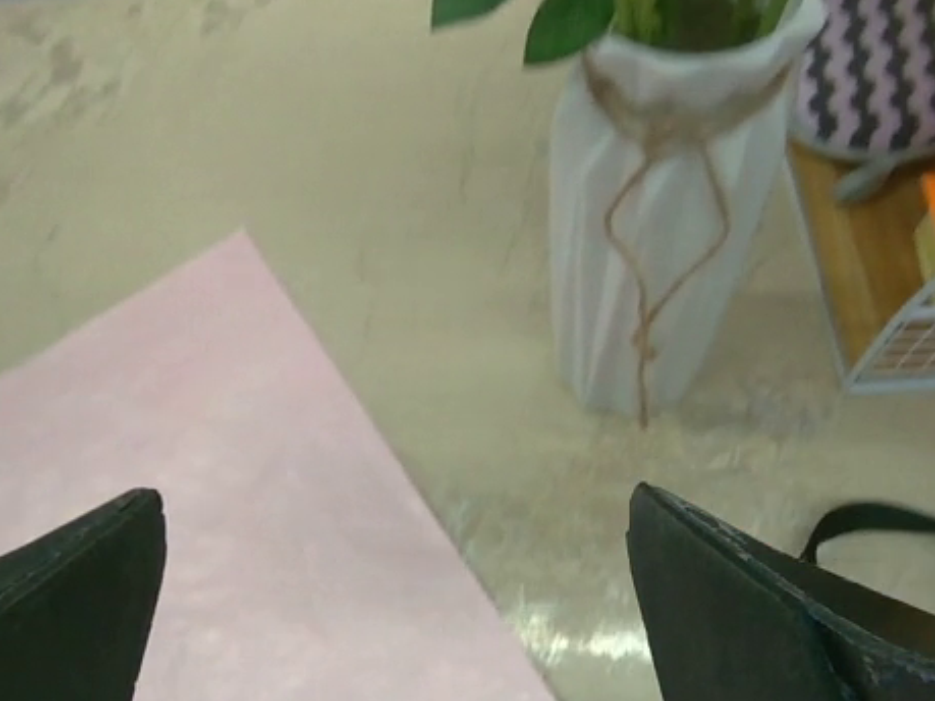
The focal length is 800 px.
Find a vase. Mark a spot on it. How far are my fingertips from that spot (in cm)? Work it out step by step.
Where the fingertips would meet: at (393, 504), depth: about 14.9 cm
Vase: at (667, 139), depth: about 23.9 cm
Ahead = object depth - fingertip depth = 23.9 - 14.9 = 9.0 cm
Right of the fingertips: about 8.1 cm
Down from the fingertips: about -9.8 cm
Distance = sqrt(ahead^2 + right^2 + down^2) = sqrt(9.0^2 + 8.1^2 + (-9.8)^2) = 15.6 cm
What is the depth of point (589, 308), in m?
0.336
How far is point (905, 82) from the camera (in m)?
0.438
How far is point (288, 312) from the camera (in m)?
0.485
